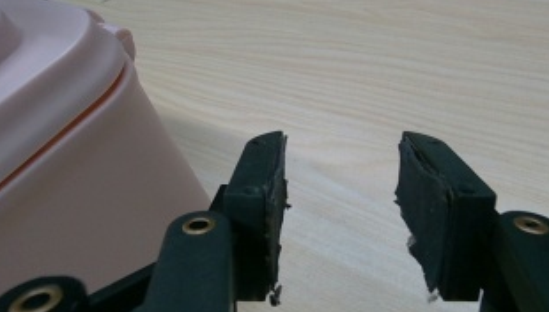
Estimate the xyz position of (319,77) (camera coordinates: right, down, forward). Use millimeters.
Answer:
(38, -65, 312)

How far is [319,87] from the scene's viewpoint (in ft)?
0.997

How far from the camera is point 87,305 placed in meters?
0.064

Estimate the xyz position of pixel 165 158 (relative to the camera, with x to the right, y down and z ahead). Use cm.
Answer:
(-4.3, 0.1, 16.0)

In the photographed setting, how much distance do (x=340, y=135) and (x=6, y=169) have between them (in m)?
0.196

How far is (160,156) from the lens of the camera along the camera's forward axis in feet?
0.515

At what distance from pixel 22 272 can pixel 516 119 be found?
270 millimetres

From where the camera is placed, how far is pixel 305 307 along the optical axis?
19.9cm

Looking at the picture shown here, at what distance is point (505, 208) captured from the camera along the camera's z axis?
0.672 ft

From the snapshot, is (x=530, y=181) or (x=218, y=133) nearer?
(x=530, y=181)

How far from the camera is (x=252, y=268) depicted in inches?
3.12

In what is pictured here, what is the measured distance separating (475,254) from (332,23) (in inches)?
12.67

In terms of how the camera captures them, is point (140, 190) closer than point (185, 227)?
No

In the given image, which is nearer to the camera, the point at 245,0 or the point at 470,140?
the point at 470,140

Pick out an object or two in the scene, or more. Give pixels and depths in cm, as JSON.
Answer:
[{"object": "box", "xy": [32, 130], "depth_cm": 11.7}]

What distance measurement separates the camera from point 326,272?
0.208 meters

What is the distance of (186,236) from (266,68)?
0.926 feet

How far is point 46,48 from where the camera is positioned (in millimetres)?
126
